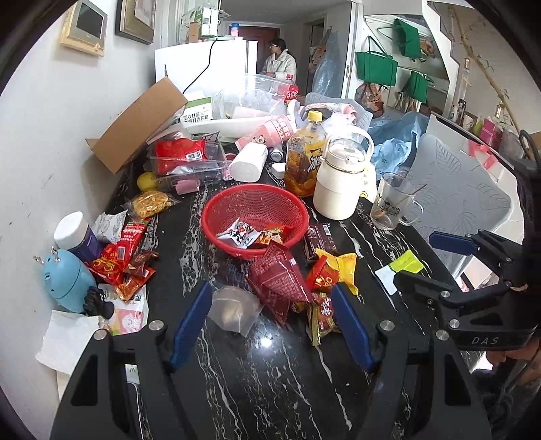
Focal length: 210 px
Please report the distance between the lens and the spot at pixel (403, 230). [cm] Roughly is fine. around 42 cm
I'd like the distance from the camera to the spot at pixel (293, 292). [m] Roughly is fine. around 0.23 m
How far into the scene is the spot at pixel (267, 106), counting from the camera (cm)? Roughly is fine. around 62 cm
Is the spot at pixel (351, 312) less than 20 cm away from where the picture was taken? yep
